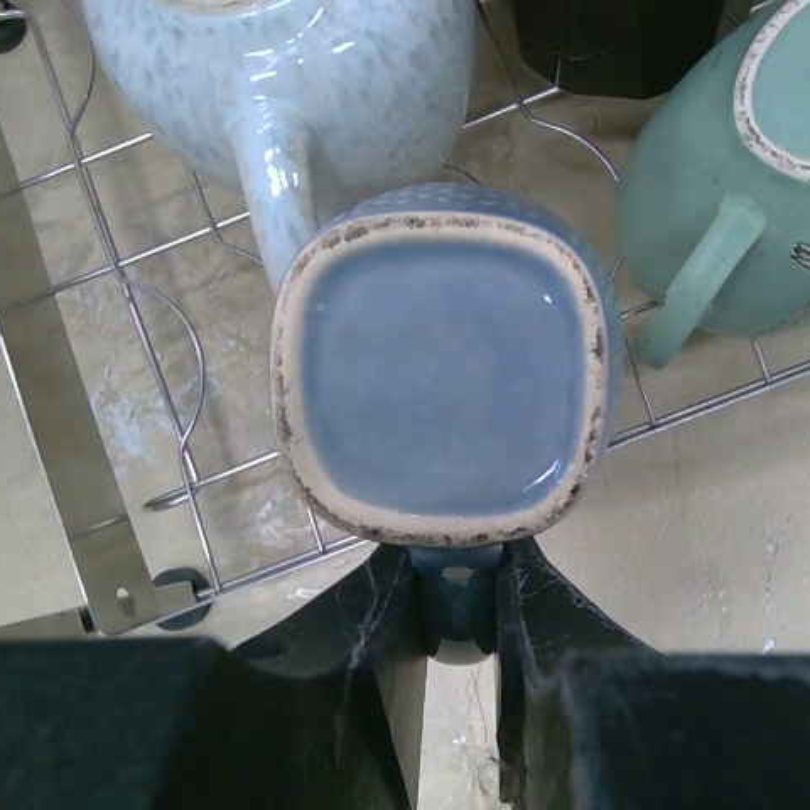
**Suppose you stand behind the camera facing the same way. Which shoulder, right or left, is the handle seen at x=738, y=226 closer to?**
right

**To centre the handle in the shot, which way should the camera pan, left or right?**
right

